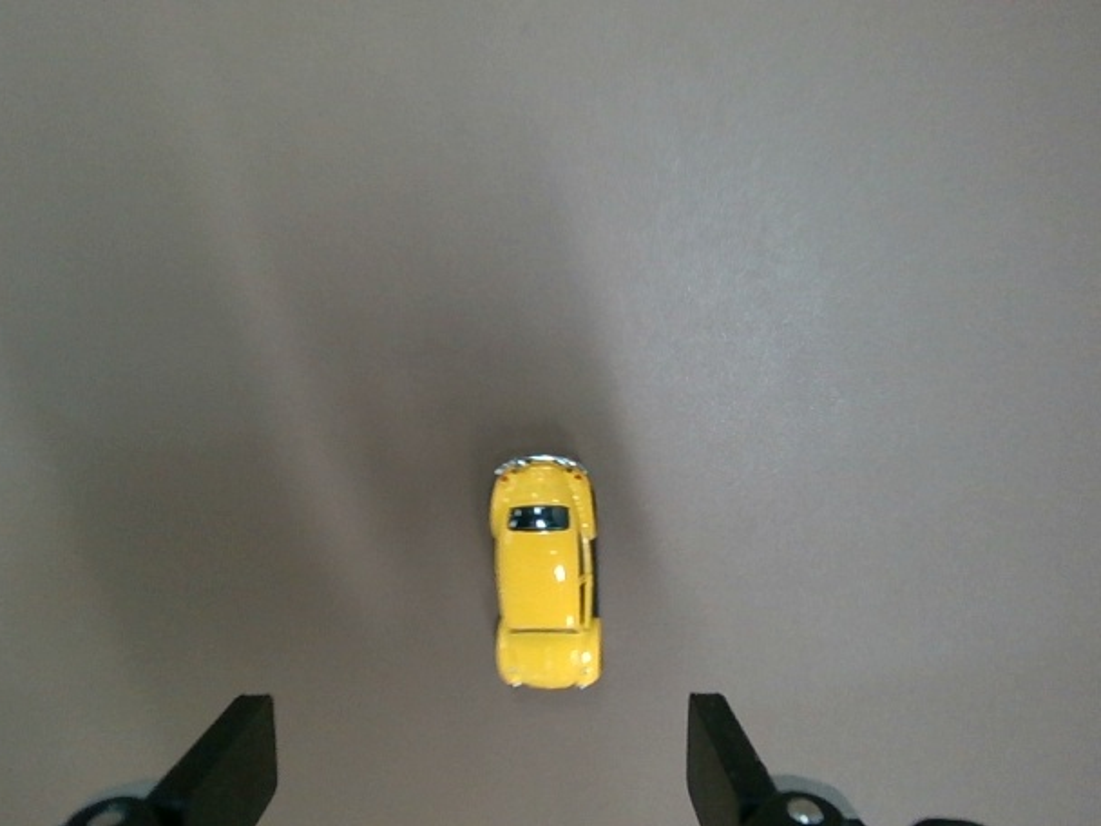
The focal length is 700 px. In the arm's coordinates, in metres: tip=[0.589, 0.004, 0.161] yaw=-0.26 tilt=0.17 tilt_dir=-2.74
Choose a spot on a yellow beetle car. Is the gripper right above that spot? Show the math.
Yellow beetle car: at (544, 526)
Where the gripper would land: (544, 532)
Offset right in the picture ≈ 0.000 m
Offset up in the picture ≈ 0.002 m
Picture right, in the arm's axes = (cos(yaw), sin(yaw)) = (cos(-0.26), sin(-0.26)) = (0.966, -0.257)
Picture up, in the arm's axes = (-sin(yaw), cos(yaw)) = (0.257, 0.966)
Move = offset right · picture right + offset up · picture up = 0.000 · (0.966, -0.257) + 0.002 · (0.257, 0.966) = (0.001, 0.002) m
Goal = tip + move = (0.589, 0.004) + (0.001, 0.002) = (0.590, 0.006) m
Length of the move = √(0.001² + 0.002²) = 0.002 m
Lined up (within 0.02 m)? 0.002 < 0.02, so yes
